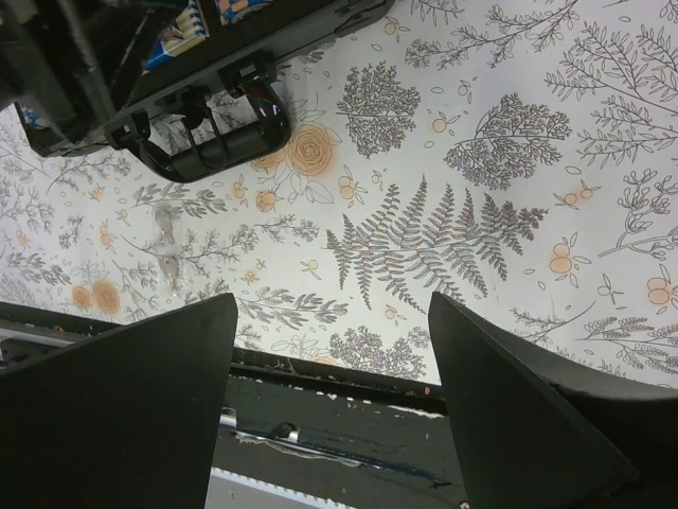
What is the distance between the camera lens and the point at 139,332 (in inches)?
3.67

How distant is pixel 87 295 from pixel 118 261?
0.072m

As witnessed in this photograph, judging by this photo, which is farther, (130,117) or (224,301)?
(130,117)

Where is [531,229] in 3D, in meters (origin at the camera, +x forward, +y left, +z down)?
(0.272, -0.128, -0.017)

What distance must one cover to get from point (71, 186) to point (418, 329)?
1.237ft

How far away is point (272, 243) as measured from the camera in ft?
1.149

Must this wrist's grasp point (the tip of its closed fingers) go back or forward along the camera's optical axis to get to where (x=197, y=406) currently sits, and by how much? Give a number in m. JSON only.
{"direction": "back", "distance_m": 0.042}

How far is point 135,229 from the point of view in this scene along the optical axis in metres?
0.406

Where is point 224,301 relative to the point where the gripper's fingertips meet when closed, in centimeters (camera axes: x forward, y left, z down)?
(-1.7, 3.4, -0.3)

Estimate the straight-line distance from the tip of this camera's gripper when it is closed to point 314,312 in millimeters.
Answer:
205

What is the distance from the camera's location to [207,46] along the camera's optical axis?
26.7cm

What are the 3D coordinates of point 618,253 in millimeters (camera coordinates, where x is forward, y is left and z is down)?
(257, -175, -1)

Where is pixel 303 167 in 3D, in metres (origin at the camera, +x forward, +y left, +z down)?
(0.323, 0.026, -0.069)

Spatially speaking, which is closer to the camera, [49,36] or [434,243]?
[49,36]

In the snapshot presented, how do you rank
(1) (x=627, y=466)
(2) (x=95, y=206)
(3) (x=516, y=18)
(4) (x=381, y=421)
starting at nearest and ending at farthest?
1. (1) (x=627, y=466)
2. (3) (x=516, y=18)
3. (4) (x=381, y=421)
4. (2) (x=95, y=206)

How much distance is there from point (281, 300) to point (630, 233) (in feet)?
0.848

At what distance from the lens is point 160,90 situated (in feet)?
0.952

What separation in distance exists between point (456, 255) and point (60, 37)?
0.249 meters

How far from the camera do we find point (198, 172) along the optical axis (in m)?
0.340

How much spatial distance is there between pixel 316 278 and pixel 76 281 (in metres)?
0.297

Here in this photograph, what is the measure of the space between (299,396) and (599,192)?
0.934 ft

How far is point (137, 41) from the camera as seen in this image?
7.90 inches

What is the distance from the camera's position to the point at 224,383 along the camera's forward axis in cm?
13.2

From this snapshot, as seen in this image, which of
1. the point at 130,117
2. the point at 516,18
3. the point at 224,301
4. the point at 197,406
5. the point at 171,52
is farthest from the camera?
the point at 130,117

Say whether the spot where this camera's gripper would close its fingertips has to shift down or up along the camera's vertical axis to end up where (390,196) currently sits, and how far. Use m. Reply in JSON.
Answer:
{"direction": "up", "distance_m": 0.061}

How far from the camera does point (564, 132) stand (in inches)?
9.92

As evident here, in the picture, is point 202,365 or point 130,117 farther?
point 130,117
